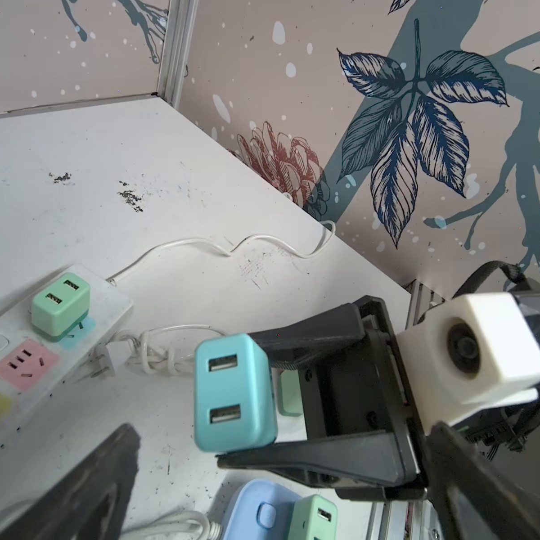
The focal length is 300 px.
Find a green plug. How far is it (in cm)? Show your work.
Position in the image: (60, 304)
Opposite edges: (46, 287), (76, 324)
Apparent size = sqrt((76 - 46)^2 + (324 - 287)^2) = 48 px
Real size: about 4.0 cm
Distance = focal length * real size / apparent size = 300 * 4.0 / 48 = 25.0 cm
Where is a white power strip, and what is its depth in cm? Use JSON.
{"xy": [110, 304], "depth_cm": 32.2}
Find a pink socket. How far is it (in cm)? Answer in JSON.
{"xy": [25, 365], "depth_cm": 25.8}
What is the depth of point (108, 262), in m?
0.39
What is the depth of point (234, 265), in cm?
47.8
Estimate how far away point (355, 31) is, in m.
0.51
